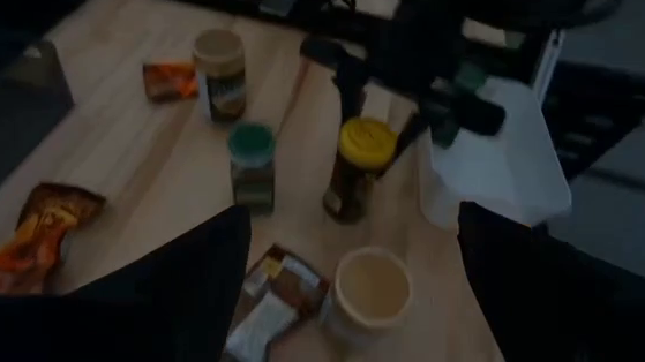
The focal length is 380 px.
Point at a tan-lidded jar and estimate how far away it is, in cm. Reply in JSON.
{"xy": [217, 46], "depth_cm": 41.2}
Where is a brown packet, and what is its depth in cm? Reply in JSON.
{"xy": [284, 287], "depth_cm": 35.5}
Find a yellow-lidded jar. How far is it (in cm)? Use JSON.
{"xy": [368, 138], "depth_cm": 31.7}
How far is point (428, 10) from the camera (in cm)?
30.2
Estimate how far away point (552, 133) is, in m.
0.67
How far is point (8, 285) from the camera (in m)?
0.32
